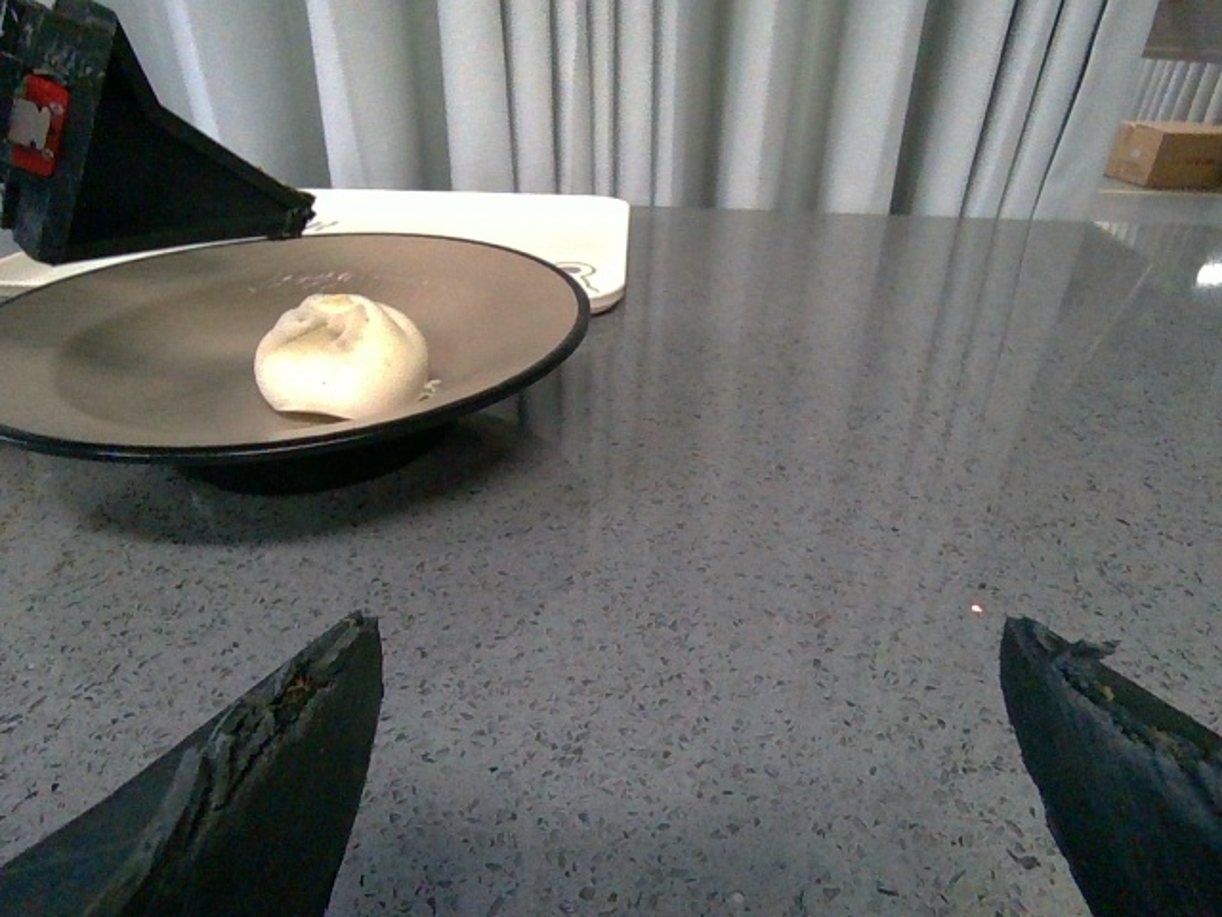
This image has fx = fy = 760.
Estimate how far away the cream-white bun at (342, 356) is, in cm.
25.5
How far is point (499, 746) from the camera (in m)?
0.178
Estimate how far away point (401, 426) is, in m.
0.215
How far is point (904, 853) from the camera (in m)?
0.156
